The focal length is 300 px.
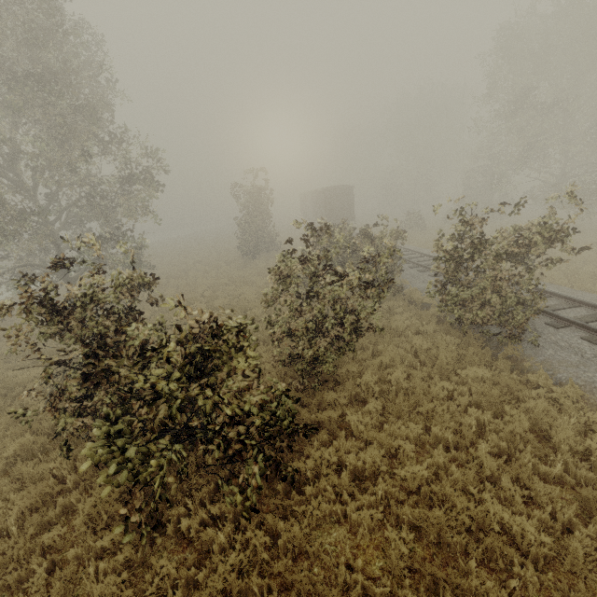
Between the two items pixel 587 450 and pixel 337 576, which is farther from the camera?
pixel 587 450

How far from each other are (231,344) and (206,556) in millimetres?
3304

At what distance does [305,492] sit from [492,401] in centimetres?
445

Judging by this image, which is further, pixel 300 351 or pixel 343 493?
pixel 300 351

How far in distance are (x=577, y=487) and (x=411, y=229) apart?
28.0 m

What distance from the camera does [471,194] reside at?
103 ft

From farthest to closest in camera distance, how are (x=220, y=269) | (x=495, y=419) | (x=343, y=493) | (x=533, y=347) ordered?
(x=220, y=269) → (x=533, y=347) → (x=495, y=419) → (x=343, y=493)

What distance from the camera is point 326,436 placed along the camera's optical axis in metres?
6.39

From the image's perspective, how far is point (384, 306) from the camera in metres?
12.1

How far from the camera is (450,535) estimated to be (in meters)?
4.28

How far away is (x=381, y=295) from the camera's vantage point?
657 cm

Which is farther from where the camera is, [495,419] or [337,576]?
[495,419]

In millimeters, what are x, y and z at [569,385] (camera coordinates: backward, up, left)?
(-6551, -1914, -5947)

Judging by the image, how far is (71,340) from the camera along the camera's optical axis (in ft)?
17.1

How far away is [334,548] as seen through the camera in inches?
181

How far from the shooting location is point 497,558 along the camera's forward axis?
164 inches

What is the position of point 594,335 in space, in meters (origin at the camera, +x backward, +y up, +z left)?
(-8.02, -0.99, -7.95)

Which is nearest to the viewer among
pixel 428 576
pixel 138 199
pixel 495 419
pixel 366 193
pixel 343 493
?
pixel 428 576

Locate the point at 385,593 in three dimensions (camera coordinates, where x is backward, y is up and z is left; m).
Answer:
(-3.95, -3.91, -1.15)

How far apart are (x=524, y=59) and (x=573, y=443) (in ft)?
97.9

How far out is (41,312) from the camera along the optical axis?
5211mm
